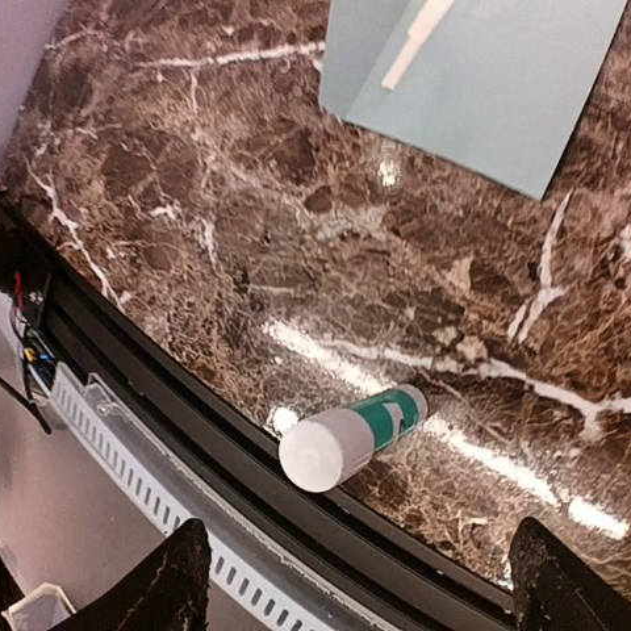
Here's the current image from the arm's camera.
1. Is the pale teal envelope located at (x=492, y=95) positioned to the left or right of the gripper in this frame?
Right, judging by the image.
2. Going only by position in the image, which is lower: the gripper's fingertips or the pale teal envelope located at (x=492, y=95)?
In the image, the gripper's fingertips appear lower than the pale teal envelope located at (x=492, y=95).
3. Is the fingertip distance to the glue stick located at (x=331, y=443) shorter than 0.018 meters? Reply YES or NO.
NO.
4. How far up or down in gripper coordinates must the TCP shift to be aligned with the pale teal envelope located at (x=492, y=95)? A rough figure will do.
Go 0.10 meters up.
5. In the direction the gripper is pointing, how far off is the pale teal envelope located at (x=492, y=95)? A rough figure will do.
The pale teal envelope located at (x=492, y=95): 0.16 meters.
